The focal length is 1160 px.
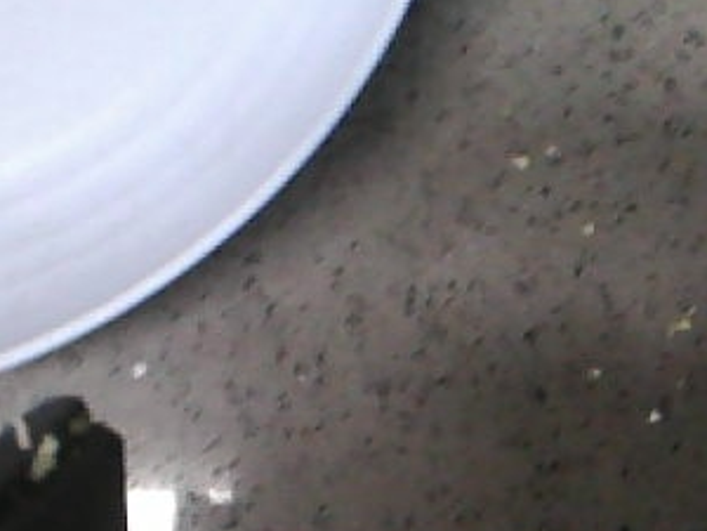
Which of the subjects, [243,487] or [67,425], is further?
[243,487]

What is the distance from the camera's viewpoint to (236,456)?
0.221 m

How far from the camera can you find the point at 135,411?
224 millimetres

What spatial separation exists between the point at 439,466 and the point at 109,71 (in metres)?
0.098

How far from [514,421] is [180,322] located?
6.6 centimetres

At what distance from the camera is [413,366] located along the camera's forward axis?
22.1 centimetres

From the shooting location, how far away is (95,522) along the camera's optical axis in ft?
0.366

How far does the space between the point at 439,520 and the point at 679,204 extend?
0.246ft

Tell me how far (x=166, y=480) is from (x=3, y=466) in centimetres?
12.2

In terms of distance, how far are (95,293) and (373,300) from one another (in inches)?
2.07

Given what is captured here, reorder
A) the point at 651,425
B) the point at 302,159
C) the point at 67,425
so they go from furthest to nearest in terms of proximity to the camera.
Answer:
1. the point at 651,425
2. the point at 302,159
3. the point at 67,425

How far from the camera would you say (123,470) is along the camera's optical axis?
0.121m

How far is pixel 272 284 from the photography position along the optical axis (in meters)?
0.225

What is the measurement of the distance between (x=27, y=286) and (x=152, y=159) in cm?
3.2

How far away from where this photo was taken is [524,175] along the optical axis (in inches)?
8.80

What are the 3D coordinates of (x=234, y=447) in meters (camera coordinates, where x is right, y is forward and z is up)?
(-0.022, 0.222, -0.033)

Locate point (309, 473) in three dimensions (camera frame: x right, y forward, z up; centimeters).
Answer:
(-0.8, 22.0, -3.8)

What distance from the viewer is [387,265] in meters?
0.223

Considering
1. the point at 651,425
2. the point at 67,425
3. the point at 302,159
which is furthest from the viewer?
the point at 651,425

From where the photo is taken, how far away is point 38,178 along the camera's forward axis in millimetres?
225

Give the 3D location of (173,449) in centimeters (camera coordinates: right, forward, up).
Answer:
(-3.3, 22.2, -3.4)

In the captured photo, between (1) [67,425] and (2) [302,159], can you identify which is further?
(2) [302,159]

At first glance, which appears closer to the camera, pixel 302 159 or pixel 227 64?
pixel 302 159
